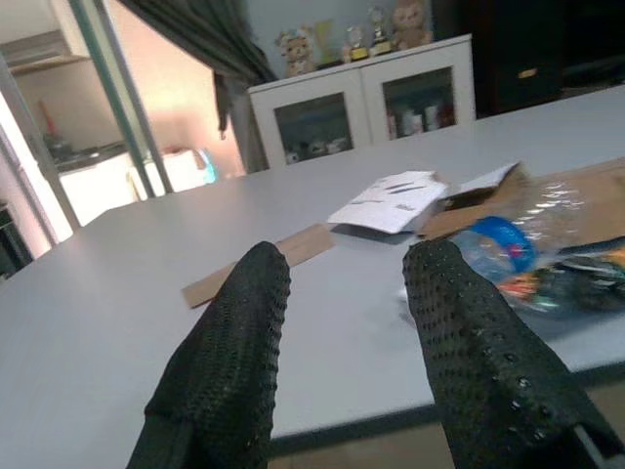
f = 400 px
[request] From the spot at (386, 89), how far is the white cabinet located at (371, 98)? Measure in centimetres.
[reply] It comes to 5 cm.
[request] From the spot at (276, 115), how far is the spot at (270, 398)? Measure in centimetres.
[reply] It comes to 120 cm.
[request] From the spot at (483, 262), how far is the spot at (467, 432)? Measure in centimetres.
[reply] It comes to 21 cm.
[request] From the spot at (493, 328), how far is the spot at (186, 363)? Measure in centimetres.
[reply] It comes to 5 cm.
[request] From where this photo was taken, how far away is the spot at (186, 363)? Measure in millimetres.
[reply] Close to 61 mm.
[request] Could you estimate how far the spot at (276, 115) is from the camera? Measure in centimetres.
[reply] The spot at (276, 115) sits about 120 cm away.
